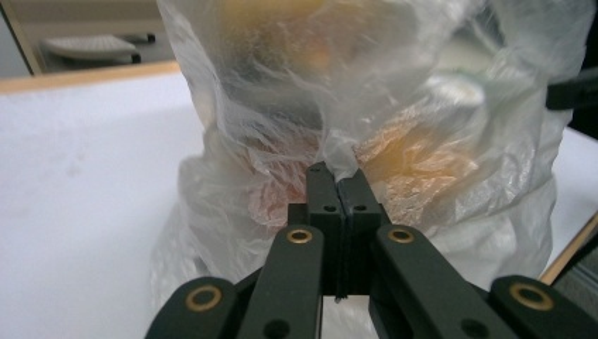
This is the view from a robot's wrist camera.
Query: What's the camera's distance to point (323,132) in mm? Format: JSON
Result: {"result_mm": 137}
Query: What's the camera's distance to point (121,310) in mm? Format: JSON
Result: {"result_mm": 207}
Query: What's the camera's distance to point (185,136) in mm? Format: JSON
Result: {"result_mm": 359}
